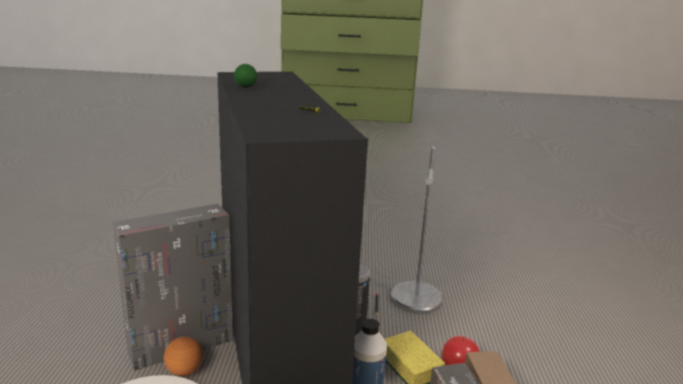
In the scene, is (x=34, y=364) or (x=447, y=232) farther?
(x=447, y=232)

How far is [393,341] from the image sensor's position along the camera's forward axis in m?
1.064

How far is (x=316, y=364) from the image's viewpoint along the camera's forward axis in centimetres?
84.8

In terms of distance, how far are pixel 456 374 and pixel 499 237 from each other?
0.734 metres

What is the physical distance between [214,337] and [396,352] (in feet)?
1.165

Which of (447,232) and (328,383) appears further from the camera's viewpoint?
(447,232)

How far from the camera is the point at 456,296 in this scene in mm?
1297

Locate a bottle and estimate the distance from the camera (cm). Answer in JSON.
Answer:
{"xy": [368, 361], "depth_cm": 93.9}

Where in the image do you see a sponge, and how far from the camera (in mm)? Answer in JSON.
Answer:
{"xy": [411, 360], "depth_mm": 1017}

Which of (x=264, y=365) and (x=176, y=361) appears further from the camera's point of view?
(x=176, y=361)

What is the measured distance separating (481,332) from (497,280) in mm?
235

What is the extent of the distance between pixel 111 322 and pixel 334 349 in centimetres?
55.3

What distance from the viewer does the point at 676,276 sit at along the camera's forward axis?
1.438 metres

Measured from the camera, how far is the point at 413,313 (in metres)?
1.225

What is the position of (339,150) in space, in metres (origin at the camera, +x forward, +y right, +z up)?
(0.725, -0.003, 0.055)

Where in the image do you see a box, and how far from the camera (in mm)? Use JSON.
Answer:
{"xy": [492, 376], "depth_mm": 941}

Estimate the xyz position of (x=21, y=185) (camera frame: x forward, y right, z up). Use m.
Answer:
(1.797, -1.064, 0.023)

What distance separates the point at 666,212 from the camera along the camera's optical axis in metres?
1.835

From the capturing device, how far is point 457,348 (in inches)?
40.24

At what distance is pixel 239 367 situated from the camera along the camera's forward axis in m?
1.017
